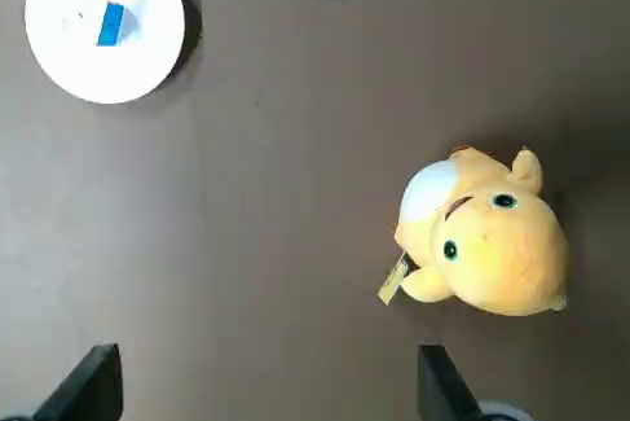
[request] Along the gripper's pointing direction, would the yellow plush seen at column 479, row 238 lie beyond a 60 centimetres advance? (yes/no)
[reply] no
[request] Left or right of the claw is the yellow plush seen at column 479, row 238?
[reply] right
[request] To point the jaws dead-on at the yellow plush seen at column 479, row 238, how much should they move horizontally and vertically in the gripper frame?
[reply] right by 14.9 centimetres, down by 2.6 centimetres
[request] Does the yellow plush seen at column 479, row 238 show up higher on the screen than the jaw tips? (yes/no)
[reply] yes
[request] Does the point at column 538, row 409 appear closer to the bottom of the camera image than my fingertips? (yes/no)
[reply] yes
